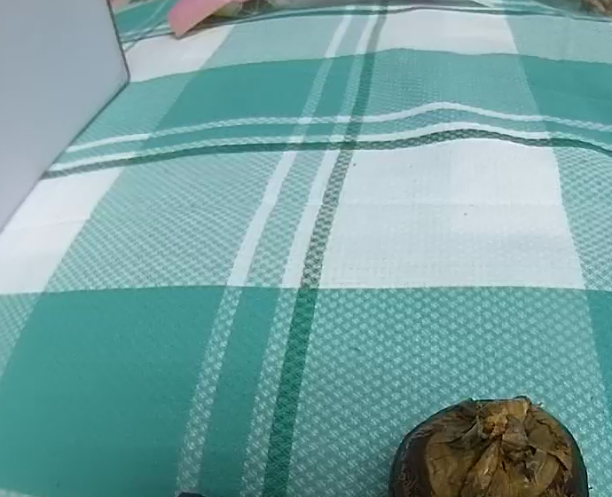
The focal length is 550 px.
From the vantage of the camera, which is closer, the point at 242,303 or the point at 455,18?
the point at 242,303

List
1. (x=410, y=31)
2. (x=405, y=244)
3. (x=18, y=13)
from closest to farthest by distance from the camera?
1. (x=405, y=244)
2. (x=18, y=13)
3. (x=410, y=31)

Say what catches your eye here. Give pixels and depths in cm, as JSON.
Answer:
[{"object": "dark fruit", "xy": [490, 491], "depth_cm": 8.3}]

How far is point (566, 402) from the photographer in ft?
0.379

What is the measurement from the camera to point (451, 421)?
0.095m

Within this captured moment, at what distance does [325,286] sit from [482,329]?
47 mm

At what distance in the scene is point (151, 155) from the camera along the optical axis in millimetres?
238

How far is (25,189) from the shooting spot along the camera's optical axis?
23.8 centimetres

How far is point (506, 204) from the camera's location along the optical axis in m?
0.172

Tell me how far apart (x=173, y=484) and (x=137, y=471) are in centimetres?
1.1

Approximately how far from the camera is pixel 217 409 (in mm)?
133

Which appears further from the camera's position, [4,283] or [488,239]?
[4,283]

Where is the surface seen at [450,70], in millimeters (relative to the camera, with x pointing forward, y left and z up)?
(256, -67, 90)

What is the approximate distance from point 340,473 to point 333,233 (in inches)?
3.19

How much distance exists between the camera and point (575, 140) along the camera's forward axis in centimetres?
19.7

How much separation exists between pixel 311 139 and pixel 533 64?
5.03 inches

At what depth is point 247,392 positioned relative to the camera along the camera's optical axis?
0.135m

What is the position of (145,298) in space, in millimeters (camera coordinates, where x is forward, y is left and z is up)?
(168, 51, -14)
